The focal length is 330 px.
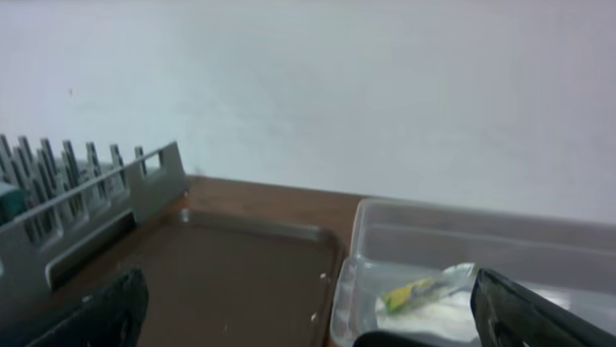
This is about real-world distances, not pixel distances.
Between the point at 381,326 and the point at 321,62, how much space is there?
1.410 ft

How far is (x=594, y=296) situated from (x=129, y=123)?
2.713 feet

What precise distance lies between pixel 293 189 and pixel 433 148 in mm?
273

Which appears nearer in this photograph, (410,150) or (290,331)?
(290,331)

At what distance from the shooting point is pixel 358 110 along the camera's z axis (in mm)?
590

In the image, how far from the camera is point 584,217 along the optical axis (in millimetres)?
560

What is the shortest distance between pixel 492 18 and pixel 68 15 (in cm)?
78.6

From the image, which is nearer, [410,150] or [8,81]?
[410,150]

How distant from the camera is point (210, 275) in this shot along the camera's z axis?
0.415m

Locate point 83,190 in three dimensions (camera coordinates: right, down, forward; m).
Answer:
(-0.290, 0.022, 0.421)

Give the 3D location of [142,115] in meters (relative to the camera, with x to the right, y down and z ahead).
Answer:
(-0.351, -0.123, 0.696)

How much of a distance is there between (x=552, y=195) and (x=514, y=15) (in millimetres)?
302

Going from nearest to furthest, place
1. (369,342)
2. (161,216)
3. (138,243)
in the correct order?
1. (369,342)
2. (138,243)
3. (161,216)

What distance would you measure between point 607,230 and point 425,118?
0.289m

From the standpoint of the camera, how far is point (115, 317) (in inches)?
3.14

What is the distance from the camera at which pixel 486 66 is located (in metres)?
0.521

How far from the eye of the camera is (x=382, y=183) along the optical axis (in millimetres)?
625

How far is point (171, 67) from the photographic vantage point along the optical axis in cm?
64.5

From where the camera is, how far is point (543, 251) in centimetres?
37.5

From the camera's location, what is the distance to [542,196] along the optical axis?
566 mm

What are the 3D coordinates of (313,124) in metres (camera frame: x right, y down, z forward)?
(0.010, -0.091, 0.617)

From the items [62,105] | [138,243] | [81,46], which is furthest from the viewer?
[62,105]

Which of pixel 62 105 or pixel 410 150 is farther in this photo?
pixel 62 105
